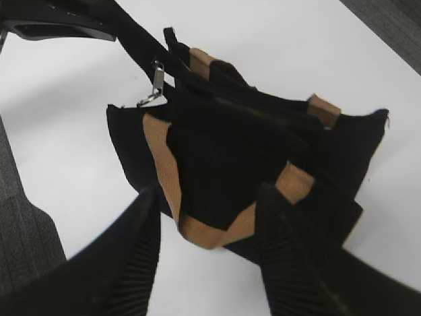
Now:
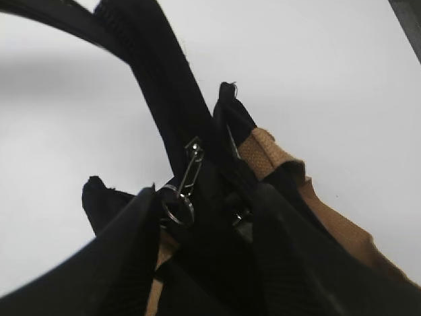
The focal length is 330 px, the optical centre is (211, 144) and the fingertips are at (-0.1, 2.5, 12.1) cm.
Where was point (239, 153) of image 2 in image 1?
[190, 69]
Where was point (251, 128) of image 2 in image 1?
[188, 49]
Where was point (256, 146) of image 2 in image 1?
[196, 59]
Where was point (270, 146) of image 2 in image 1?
[202, 55]
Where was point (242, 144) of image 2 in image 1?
[190, 64]
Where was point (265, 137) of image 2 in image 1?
[197, 52]
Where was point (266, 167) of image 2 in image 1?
[205, 70]
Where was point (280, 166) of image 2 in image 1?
[211, 64]
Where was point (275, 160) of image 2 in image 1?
[206, 62]
